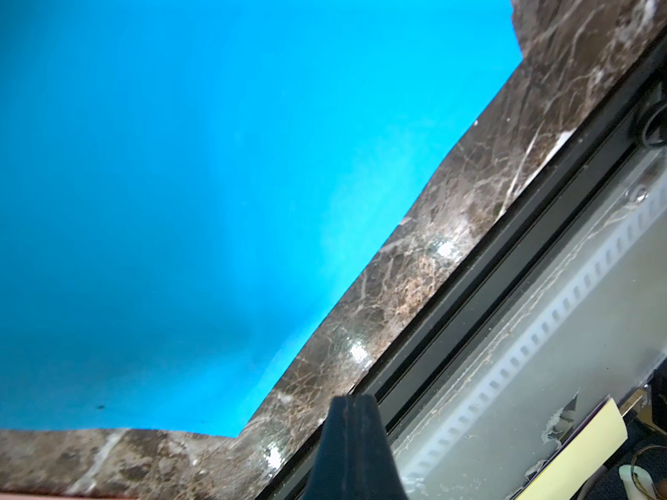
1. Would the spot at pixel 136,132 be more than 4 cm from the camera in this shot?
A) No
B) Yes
B
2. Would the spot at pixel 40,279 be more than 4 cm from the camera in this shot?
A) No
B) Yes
B
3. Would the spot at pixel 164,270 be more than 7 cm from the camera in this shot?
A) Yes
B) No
A
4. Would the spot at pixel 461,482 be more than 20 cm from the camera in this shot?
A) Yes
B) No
A
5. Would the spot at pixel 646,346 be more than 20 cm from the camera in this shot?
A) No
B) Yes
B
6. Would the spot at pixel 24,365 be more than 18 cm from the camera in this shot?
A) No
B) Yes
A
